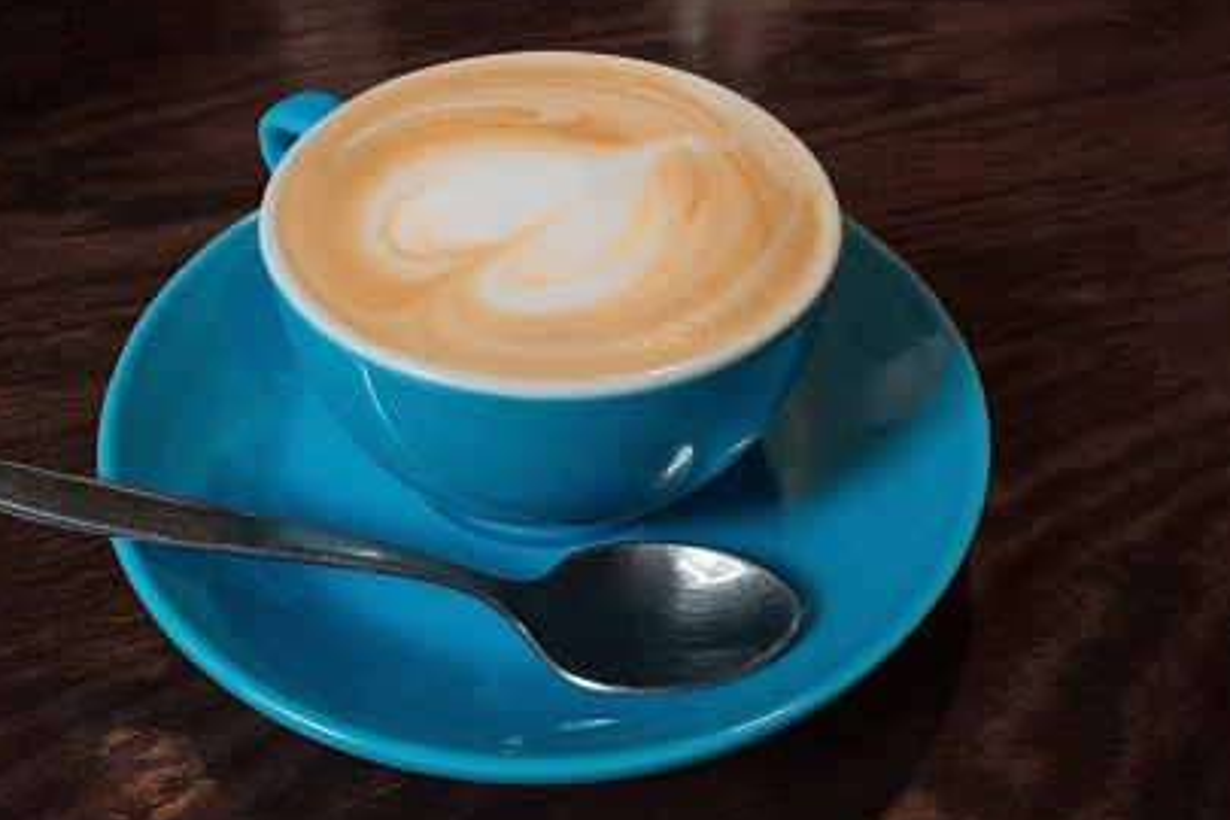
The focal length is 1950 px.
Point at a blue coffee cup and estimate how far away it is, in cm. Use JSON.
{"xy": [520, 414], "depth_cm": 31.0}
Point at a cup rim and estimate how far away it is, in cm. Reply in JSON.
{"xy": [557, 387], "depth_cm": 30.6}
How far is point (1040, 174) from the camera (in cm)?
45.2
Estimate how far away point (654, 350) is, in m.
0.32
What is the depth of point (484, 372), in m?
0.31
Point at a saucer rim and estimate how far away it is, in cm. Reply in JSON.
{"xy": [542, 760], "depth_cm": 29.1}
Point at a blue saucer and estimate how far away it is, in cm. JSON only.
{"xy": [454, 654], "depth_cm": 32.9}
